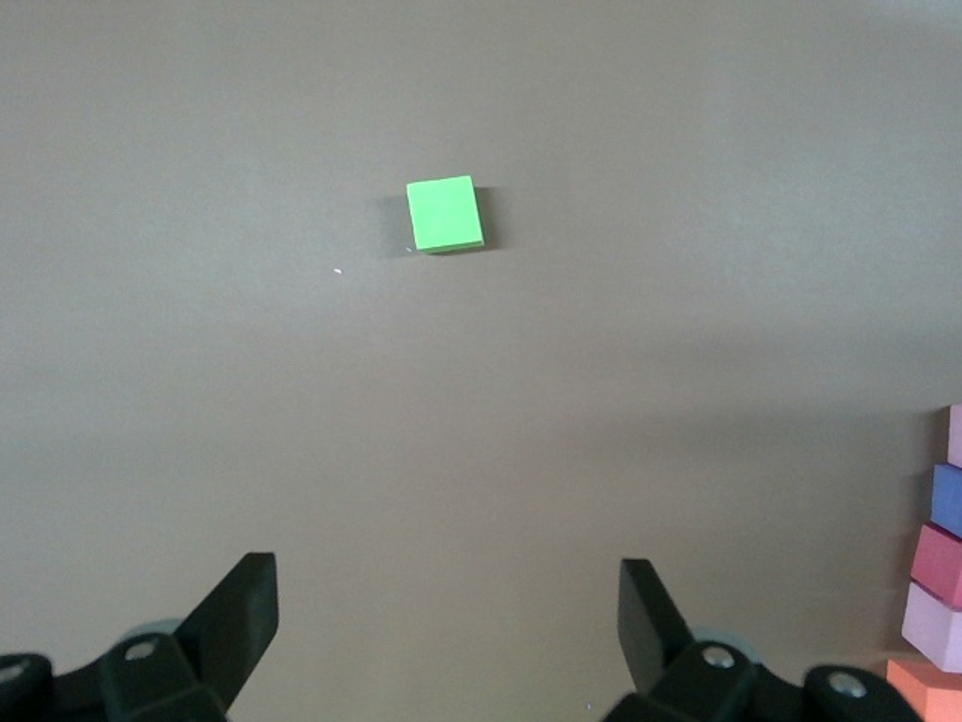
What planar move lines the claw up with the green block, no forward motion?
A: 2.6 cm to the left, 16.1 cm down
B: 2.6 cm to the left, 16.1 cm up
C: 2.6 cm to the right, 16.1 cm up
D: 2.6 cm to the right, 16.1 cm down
B
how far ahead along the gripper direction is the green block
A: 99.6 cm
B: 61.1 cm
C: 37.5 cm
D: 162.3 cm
C
